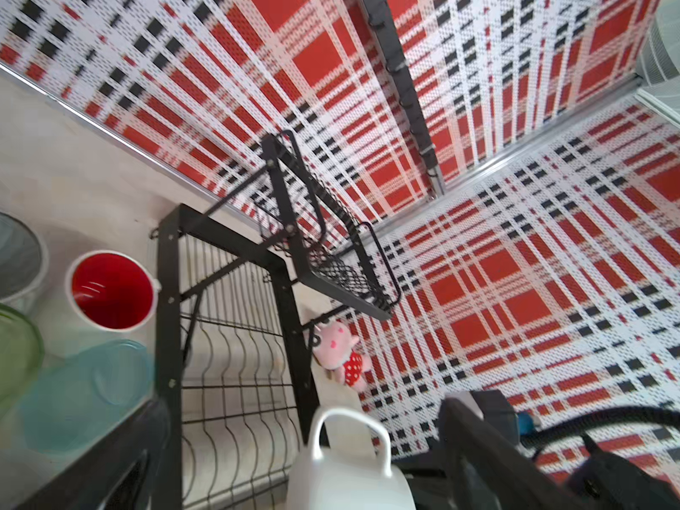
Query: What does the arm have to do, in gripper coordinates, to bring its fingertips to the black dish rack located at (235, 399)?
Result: 9.6 centimetres left, then 28.3 centimetres down, then 22.3 centimetres forward
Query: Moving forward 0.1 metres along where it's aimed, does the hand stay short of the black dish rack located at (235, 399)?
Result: Yes
